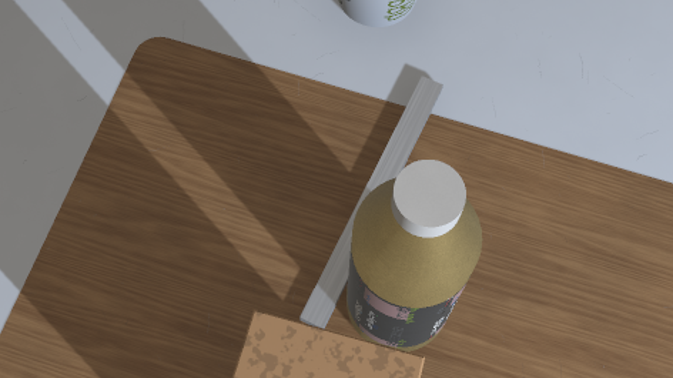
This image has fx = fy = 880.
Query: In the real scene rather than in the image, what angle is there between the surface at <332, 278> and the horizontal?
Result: 0°
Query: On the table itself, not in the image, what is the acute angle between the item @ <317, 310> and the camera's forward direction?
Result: 24°
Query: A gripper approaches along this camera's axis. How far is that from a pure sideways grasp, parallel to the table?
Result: 68°
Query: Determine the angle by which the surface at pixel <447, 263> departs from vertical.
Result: 27°
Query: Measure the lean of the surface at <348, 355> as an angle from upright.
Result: 90°
